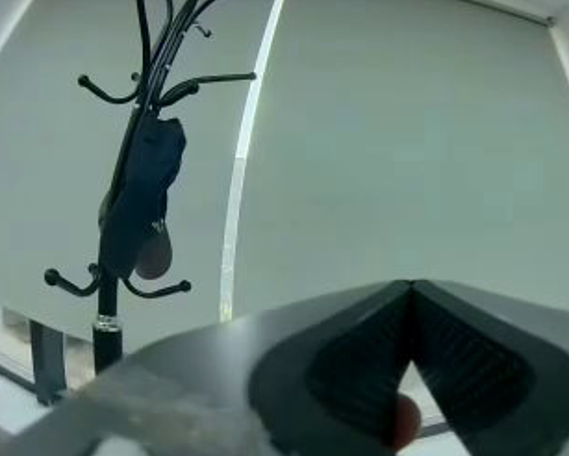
Q: Report the depth value at the spot at pixel (353, 149).
A: 98.4 centimetres
Q: If I'm looking through this camera, how far away is the spot at pixel (347, 36)?
A: 103.4 centimetres
Q: Tell me how far into the scene the spot at pixel (532, 245) sits, measured from the camera.
A: 86.0 centimetres
Q: How far is the spot at pixel (267, 110) from where the picture was taken?
A: 103.8 centimetres
Q: how far is the spot at pixel (347, 36) from the spot at pixel (353, 149) in real life
A: 56.3 centimetres
Q: Roughly how far is the spot at pixel (532, 245) from the spot at pixel (267, 110) in the actual scene?
A: 121.4 centimetres
Q: How far into the scene is the spot at pixel (178, 73), counting from the camera?
A: 110.2 centimetres
